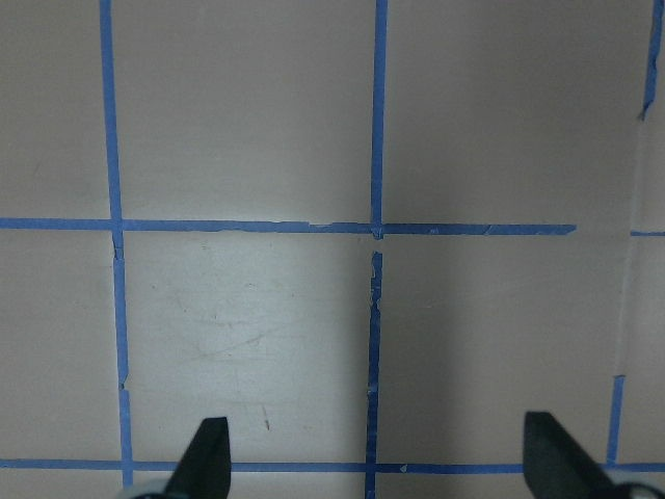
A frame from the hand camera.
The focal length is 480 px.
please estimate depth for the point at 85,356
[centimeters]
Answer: 46 cm
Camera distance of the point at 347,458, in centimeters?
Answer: 48 cm
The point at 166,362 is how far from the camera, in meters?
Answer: 0.46 m
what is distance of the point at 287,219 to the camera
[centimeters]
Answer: 45 cm
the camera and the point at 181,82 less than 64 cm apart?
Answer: yes
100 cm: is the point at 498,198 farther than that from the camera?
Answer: no
